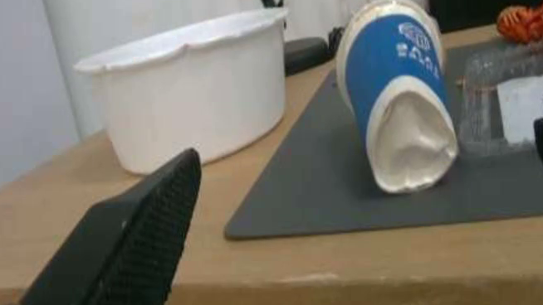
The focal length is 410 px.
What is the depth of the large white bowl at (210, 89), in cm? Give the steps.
Actual size ≈ 18.4 cm
Endpoints: (105, 121), (283, 68)
Size in the image = sqrt((283 - 105)^2 + (121 - 68)^2) = 186 px
Depth = focal length * actual size / size in the image = 410 * 18.4 / 186 = 40.6 cm
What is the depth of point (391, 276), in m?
0.211
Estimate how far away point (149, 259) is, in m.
0.089
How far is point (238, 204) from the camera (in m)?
0.319
